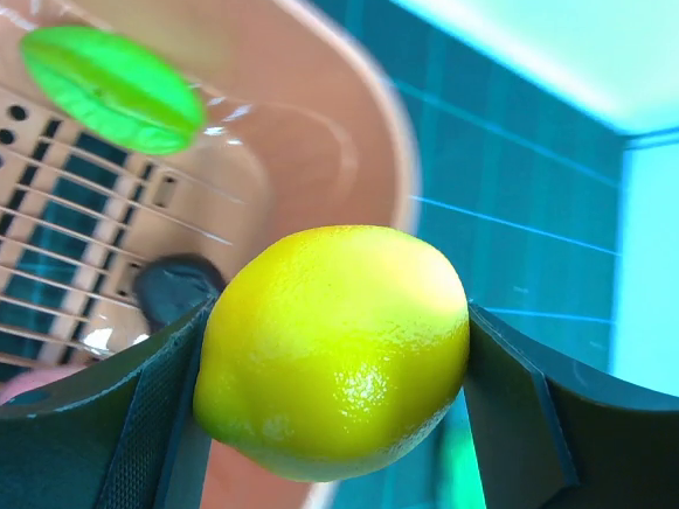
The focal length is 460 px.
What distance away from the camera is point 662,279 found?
720mm

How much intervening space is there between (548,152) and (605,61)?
0.424 feet

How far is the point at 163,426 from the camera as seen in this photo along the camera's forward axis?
0.312 feet

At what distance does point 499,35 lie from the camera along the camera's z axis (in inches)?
20.57

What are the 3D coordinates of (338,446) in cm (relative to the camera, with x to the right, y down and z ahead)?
(0.0, 4.1, 9.7)

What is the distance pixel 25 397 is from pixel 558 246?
645 mm

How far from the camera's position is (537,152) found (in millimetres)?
583

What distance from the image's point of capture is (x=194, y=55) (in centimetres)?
27.9

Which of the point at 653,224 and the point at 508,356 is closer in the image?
the point at 508,356

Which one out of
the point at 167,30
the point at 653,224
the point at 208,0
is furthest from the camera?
the point at 653,224

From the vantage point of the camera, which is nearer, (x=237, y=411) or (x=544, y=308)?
(x=237, y=411)

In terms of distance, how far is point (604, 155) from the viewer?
680mm

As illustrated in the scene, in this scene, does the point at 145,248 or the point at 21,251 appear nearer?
the point at 21,251

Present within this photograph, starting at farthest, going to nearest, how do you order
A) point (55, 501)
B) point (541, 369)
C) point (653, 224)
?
1. point (653, 224)
2. point (541, 369)
3. point (55, 501)

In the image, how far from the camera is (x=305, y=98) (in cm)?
27.7

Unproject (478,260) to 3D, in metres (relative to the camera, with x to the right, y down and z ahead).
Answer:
(0.160, 0.007, 0.523)

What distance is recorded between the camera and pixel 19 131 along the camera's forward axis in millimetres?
271

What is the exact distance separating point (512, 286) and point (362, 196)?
0.363 metres

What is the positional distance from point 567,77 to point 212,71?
51.0 centimetres

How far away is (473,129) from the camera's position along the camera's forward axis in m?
0.515

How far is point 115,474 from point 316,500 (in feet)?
0.525

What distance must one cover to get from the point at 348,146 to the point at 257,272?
17.7cm

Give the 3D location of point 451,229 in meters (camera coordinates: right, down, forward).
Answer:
(0.122, -0.027, 0.497)
